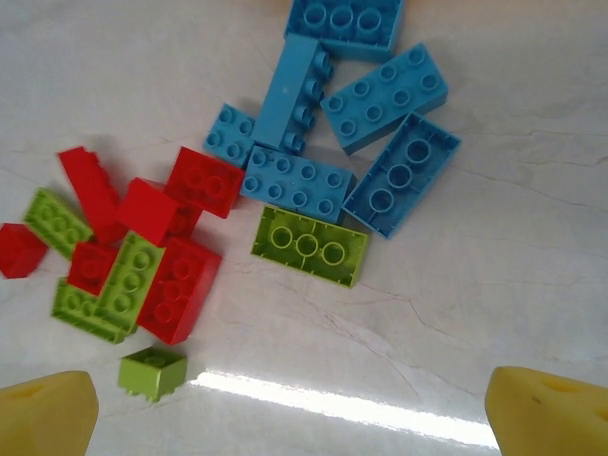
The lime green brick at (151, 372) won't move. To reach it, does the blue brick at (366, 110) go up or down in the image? down
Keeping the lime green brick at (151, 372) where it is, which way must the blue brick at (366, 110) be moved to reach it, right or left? left
